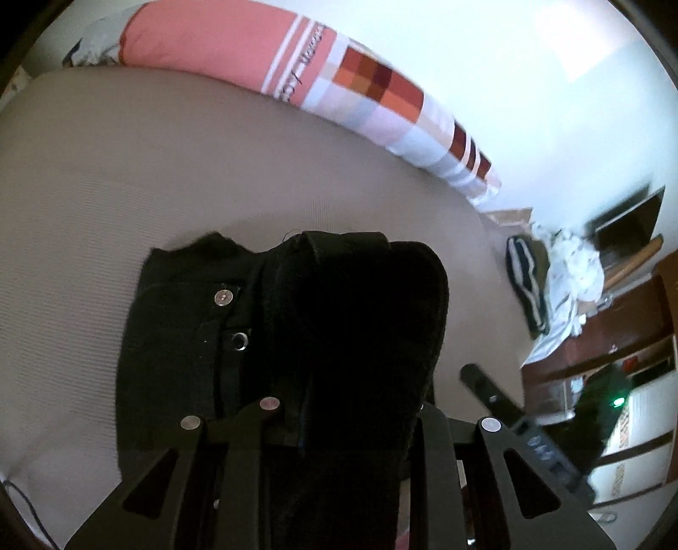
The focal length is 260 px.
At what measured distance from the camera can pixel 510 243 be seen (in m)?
0.727

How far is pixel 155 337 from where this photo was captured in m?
0.132

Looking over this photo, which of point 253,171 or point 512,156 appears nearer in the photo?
point 253,171

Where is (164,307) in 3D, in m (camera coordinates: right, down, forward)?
(-0.113, 0.013, 0.140)

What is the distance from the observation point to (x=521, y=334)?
2.051 feet

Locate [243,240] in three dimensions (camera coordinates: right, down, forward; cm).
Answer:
(-9.5, -4.6, 24.0)

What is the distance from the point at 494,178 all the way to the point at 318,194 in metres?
0.555

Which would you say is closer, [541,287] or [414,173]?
[414,173]

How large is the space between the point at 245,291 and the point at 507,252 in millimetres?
873

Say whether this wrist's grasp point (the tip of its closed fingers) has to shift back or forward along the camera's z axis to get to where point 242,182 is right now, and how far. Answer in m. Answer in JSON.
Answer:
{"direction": "forward", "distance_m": 0.132}

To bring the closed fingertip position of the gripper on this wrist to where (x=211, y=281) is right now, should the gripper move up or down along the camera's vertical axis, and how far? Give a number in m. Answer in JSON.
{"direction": "up", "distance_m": 0.038}

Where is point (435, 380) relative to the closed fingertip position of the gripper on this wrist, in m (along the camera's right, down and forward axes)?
(0.127, 0.089, 0.184)

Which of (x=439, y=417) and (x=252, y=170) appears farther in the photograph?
(x=252, y=170)

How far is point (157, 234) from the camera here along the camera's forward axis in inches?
7.50

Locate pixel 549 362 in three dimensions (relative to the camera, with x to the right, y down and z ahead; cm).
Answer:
(257.0, 92.4, 234.8)

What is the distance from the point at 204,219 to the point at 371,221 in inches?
8.85

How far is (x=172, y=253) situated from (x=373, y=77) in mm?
394

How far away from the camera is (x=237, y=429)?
6.7cm

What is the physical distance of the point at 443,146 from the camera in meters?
0.440

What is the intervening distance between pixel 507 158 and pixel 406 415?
787 mm

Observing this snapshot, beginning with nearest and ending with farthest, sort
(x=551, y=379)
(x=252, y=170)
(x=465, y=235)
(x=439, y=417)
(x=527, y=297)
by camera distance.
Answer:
1. (x=439, y=417)
2. (x=252, y=170)
3. (x=465, y=235)
4. (x=527, y=297)
5. (x=551, y=379)

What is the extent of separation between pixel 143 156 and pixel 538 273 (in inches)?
42.12

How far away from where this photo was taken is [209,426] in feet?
0.227

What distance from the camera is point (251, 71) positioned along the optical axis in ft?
0.926

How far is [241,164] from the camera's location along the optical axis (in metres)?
0.271

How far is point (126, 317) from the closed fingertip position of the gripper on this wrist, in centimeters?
17.1

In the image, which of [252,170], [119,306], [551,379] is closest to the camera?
[119,306]
